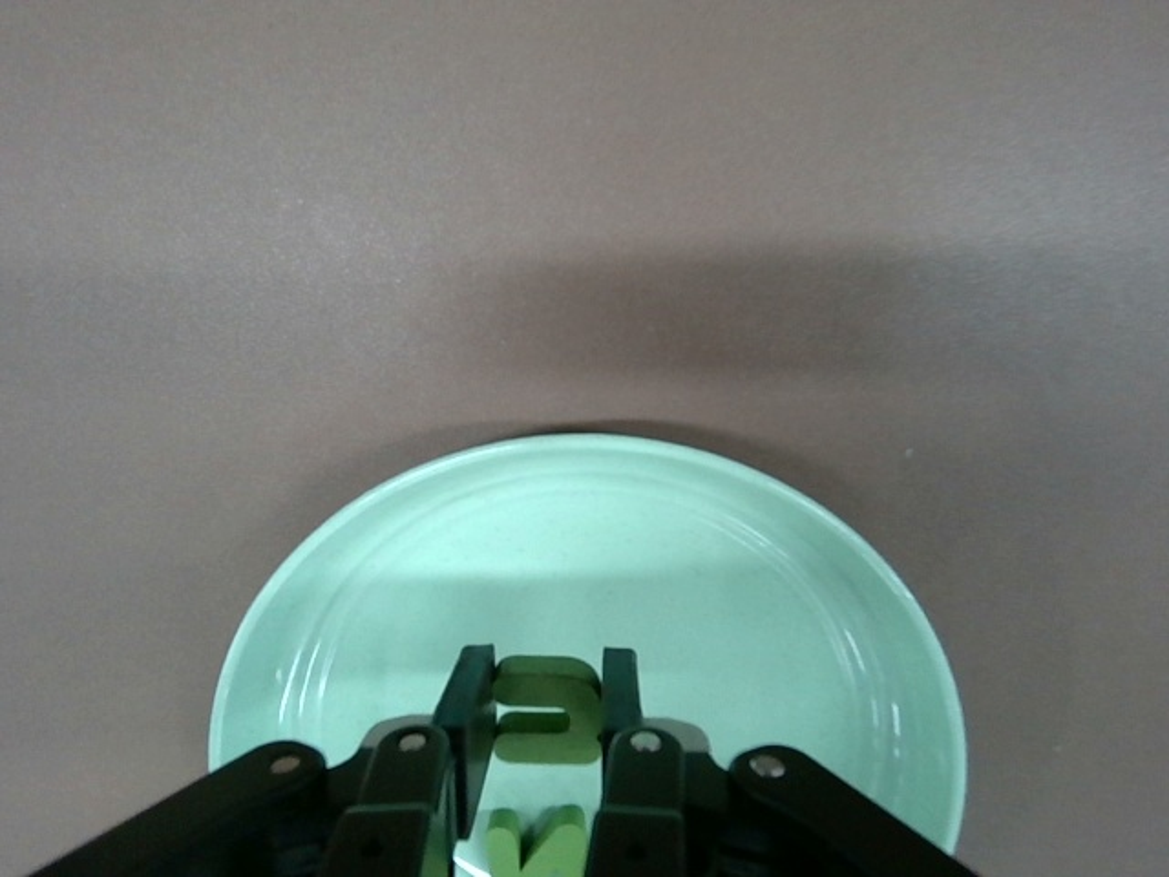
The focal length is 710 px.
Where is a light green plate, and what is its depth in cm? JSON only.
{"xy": [773, 631], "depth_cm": 19.9}
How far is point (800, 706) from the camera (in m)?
0.205
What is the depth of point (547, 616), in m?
0.200
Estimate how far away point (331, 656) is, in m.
0.199
